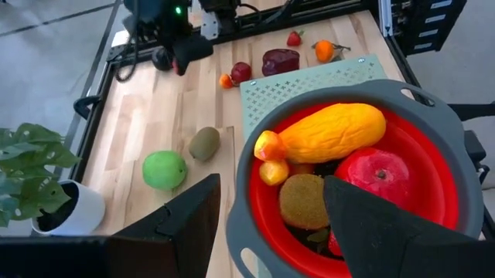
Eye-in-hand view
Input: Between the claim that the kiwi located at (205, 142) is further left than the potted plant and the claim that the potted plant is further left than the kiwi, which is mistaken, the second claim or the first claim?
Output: the first claim
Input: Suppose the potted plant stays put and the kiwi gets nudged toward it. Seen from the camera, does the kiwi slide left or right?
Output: left
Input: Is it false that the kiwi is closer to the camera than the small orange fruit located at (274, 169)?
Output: yes
